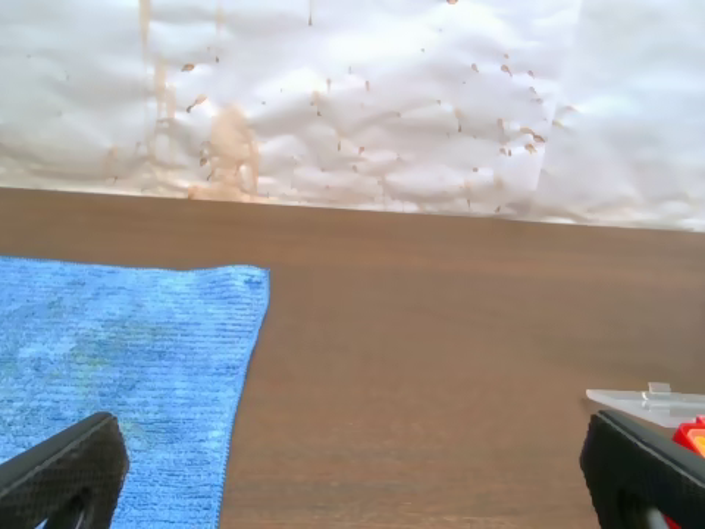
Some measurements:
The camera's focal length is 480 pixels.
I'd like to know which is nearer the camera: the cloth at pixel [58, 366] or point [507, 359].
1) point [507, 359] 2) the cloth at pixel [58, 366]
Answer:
2) the cloth at pixel [58, 366]
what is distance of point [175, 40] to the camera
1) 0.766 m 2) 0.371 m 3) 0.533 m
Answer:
3) 0.533 m
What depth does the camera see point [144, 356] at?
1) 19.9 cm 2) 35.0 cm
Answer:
2) 35.0 cm
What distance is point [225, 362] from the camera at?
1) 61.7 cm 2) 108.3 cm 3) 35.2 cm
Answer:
3) 35.2 cm
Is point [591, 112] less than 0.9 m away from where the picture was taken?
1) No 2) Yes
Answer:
2) Yes
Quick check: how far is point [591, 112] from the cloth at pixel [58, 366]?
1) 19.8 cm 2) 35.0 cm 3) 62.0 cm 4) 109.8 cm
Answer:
3) 62.0 cm
